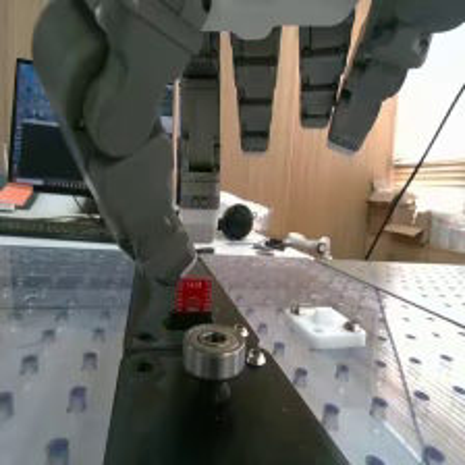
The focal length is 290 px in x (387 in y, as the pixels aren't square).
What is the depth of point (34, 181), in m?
0.900
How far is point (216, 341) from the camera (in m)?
0.110
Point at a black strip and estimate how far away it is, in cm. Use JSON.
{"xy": [156, 405], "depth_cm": 9.7}
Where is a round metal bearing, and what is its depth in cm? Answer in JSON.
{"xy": [214, 353], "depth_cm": 9.8}
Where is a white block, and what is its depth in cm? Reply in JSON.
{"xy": [326, 326], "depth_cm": 17.7}
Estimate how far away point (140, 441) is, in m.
0.083
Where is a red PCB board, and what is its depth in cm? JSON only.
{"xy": [194, 295], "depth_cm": 15.6}
